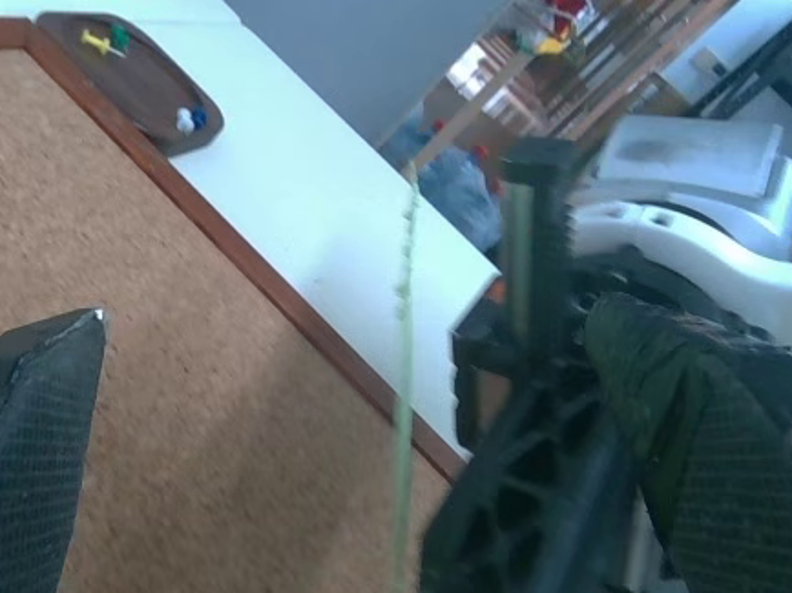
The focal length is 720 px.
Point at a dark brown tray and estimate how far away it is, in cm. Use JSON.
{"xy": [145, 84], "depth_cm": 36.1}
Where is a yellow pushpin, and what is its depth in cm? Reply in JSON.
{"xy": [88, 35], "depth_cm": 34.8}
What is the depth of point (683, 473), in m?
0.08
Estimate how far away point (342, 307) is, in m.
0.36
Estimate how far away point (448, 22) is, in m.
0.82
